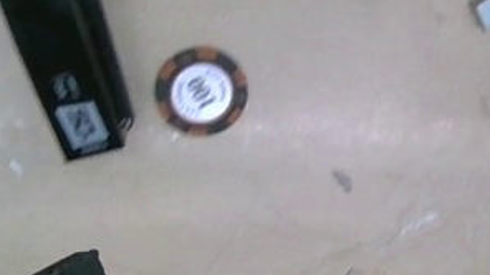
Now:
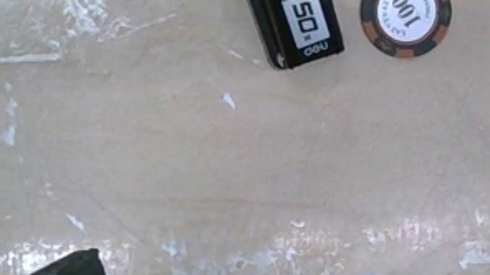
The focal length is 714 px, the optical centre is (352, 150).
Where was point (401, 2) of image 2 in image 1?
[196, 85]
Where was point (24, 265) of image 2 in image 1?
out of view
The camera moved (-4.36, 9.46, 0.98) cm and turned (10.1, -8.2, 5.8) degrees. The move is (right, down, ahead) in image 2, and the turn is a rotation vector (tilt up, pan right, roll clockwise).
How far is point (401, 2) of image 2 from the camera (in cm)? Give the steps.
In image 1: (196, 85)
Lens distortion: small
Without the rotation = (196, 85) rotated by (-10.1, 8.2, -5.8) degrees = (301, 222)
Shift in y = 222 - 2 = 220 px
Pixels from centre = 222 - 150 = 72 px
Depth = (focal length * move down - pixels from centre * move ahead) / shift = (714 * 9.46 - 72 * 0.98) / 220 = (6754.44 - 70.56) / 220 = 6683.88 / 220 = 30.4 cm
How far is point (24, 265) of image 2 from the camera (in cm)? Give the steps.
In image 1: out of view, so can't triangulate
Depth ~ 29.9 cm
